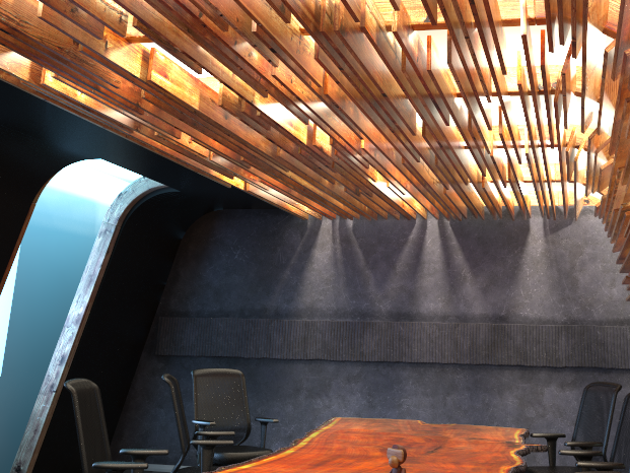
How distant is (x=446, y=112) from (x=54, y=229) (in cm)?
662

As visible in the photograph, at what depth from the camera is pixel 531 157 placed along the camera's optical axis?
7.39 metres

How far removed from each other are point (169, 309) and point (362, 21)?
7.94 meters

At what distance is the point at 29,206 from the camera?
336 inches

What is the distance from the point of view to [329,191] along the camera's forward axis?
9.12 metres

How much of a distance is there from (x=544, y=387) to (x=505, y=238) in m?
1.69

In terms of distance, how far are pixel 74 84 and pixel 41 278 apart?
19.2 feet

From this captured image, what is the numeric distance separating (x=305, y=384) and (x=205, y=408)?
270 centimetres

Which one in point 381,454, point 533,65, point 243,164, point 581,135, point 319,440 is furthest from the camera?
point 243,164

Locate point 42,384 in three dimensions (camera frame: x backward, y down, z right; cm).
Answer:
(-1113, 164, -313)

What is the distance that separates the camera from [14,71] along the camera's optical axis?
527 cm

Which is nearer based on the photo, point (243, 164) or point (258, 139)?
point (258, 139)

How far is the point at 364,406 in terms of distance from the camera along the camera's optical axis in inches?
426

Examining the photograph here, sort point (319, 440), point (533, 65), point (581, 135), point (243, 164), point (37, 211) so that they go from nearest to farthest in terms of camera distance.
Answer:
1. point (533, 65)
2. point (319, 440)
3. point (581, 135)
4. point (243, 164)
5. point (37, 211)

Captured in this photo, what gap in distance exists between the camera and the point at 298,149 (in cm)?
721

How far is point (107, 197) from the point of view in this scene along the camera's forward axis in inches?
484

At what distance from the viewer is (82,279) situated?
400 inches

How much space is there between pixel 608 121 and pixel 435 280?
534cm

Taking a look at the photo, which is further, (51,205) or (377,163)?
(51,205)

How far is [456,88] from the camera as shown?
19.2 ft

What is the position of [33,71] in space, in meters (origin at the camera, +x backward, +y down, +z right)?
(-5.45, -1.00, -1.70)

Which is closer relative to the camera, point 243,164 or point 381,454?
point 381,454

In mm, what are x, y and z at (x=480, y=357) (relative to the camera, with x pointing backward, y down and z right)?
(-10479, 1359, 1889)
